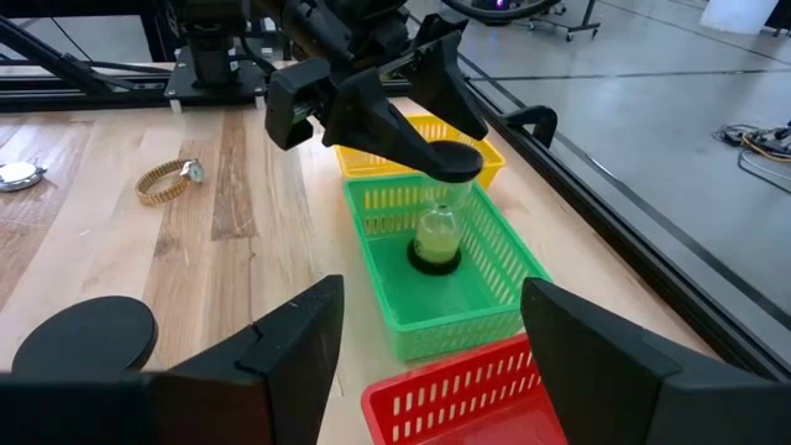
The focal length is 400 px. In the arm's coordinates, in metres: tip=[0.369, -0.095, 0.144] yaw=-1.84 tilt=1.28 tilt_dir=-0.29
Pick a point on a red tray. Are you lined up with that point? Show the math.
Red tray: pixel (467, 401)
Where the gripper would land, going straight down: below the image
Offset right in the image ≈ 0.040 m
Offset up in the image ≈ 0.046 m
Image right, in the arm's axes = (cos(yaw), sin(yaw)) = (cos(-1.84), sin(-1.84)) = (-0.266, -0.964)
Image up, in the arm's axes = (-sin(yaw), cos(yaw)) = (0.964, -0.266)
Move = offset right * image right + offset up * image up = 0.040 * (-0.266, -0.964) + 0.046 * (0.964, -0.266) = (0.034, -0.051) m
Goal = tip + move = (0.369, -0.095) + (0.034, -0.051) = (0.403, -0.146) m
Distance to move = sqrt(0.034^2 + (-0.051)^2) = 0.061 m
Lined up (within 0.02 m)? 0.061 >= 0.02, so no
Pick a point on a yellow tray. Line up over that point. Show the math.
Yellow tray: pixel (361, 165)
Where the gripper would land, going straight down: below the image
Offset right in the image ≈ -0.039 m
Offset up in the image ≈ 0.309 m
Image right, in the arm's axes = (cos(yaw), sin(yaw)) = (cos(-1.84), sin(-1.84)) = (-0.266, -0.964)
Image up, in the arm's axes = (-sin(yaw), cos(yaw)) = (0.964, -0.266)
Move = offset right * image right + offset up * image up = -0.039 * (-0.266, -0.964) + 0.309 * (0.964, -0.266) = (0.308, -0.045) m
Goal = tip + move = (0.369, -0.095) + (0.308, -0.045) = (0.677, -0.140) m
Distance to move = sqrt(0.308^2 + (-0.045)^2) = 0.311 m
Lined up before the move (within 0.02 m)? 0.311 >= 0.02, so no
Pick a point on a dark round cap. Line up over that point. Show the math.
Dark round cap: pixel (94, 339)
Where the gripper would land, going straight down: below the image
Offset right in the image ≈ -0.125 m
Offset up in the image ≈ 0.021 m
Image right, in the arm's axes = (cos(yaw), sin(yaw)) = (cos(-1.84), sin(-1.84)) = (-0.266, -0.964)
Image up, in the arm's axes = (-sin(yaw), cos(yaw)) = (0.964, -0.266)
Move = offset right * image right + offset up * image up = -0.125 * (-0.266, -0.964) + 0.021 * (0.964, -0.266) = (0.053, 0.115) m
Goal = tip + move = (0.369, -0.095) + (0.053, 0.115) = (0.422, 0.020) m
Distance to move = sqrt(0.053^2 + 0.115^2) = 0.127 m
Lined up before the move (within 0.02 m)? 0.127 >= 0.02, so no
